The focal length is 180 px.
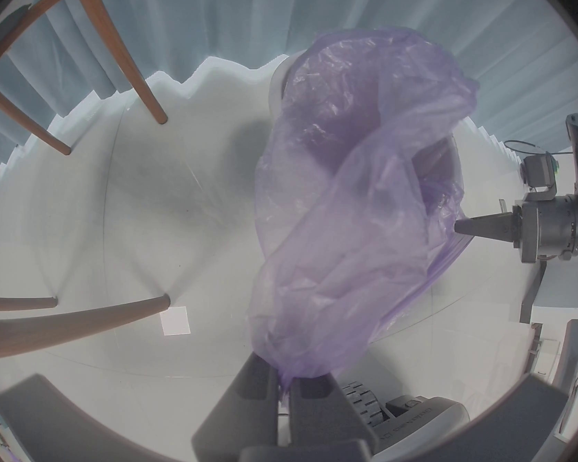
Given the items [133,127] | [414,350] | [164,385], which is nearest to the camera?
[164,385]

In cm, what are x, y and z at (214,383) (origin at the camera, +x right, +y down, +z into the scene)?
(-14.8, 30.9, 27.2)

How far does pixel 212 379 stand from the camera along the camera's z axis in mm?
273

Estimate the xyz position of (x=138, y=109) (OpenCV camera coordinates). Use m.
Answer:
(-0.395, -0.330, 0.323)

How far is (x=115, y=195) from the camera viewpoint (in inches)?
11.44

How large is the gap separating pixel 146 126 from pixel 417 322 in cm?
85.7

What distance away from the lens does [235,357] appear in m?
0.291

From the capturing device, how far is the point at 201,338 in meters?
0.287

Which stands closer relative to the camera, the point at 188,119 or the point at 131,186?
the point at 131,186

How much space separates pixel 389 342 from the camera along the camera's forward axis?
1.175 ft

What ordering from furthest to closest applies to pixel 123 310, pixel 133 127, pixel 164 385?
pixel 133 127 → pixel 164 385 → pixel 123 310

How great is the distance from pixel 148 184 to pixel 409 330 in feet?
2.343

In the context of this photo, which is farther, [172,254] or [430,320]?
[430,320]

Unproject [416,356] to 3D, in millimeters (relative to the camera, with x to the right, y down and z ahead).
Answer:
(369, 351, 376)

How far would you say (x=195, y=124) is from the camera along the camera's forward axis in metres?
0.349

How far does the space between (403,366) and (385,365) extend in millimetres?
81

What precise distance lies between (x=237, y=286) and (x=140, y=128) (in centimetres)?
45.1

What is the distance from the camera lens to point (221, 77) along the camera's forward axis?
380mm

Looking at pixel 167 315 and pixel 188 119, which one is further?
pixel 188 119

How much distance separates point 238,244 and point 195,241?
85mm

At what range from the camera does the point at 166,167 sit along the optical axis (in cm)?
32.4

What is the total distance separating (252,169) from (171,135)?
8.62 inches

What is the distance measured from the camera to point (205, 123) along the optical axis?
1.160 ft
